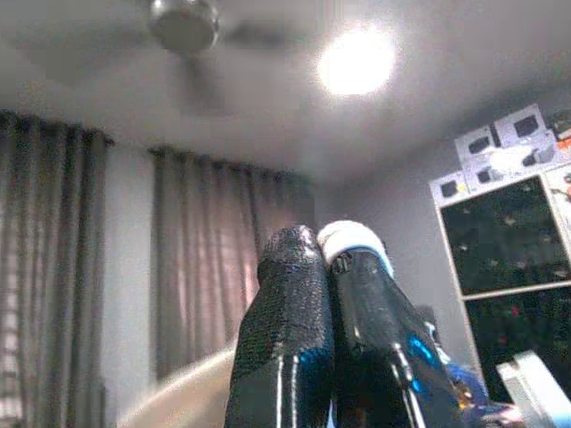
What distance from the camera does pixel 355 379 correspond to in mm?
59

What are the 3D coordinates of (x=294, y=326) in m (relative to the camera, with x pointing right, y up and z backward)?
(0.001, -0.018, -0.060)

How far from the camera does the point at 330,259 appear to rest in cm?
8.1

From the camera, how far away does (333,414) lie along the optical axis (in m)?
0.06

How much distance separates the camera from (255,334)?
6.3 centimetres

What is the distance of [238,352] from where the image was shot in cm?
6.1

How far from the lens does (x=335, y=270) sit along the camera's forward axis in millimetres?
77

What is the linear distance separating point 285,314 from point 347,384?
0.01 meters

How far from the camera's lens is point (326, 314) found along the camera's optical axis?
0.06m

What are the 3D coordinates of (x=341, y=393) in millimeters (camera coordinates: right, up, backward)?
(9, -29, -60)

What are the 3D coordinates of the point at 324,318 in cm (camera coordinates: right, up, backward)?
(0.6, -1.8, -6.3)

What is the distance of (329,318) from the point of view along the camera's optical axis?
6.5cm

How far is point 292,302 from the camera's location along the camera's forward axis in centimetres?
6.4
